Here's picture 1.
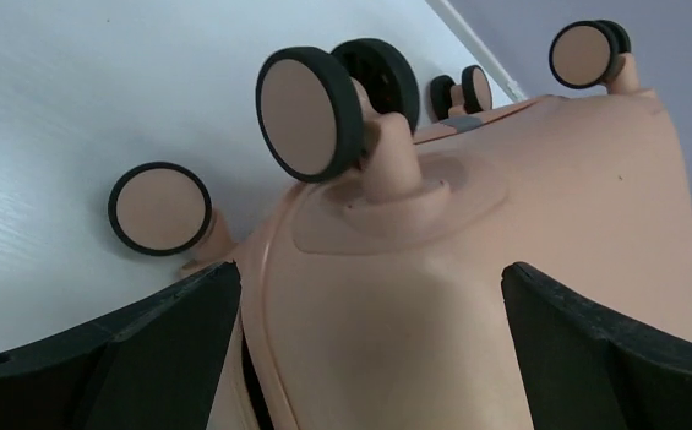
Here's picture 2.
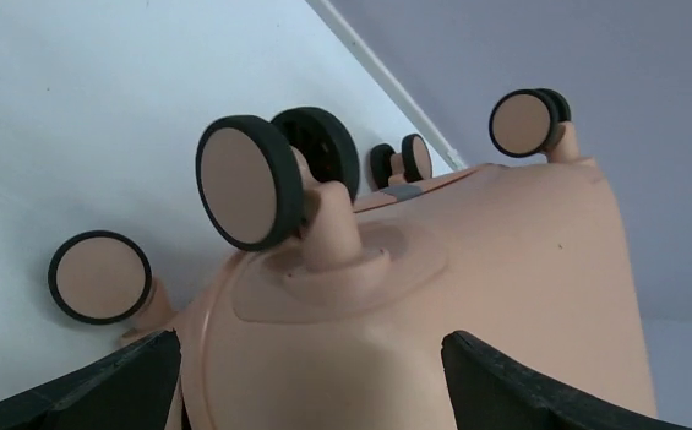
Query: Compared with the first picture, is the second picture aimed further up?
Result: yes
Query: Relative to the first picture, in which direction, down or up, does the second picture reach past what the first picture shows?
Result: up
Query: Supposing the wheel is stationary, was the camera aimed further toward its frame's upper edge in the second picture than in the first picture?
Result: yes
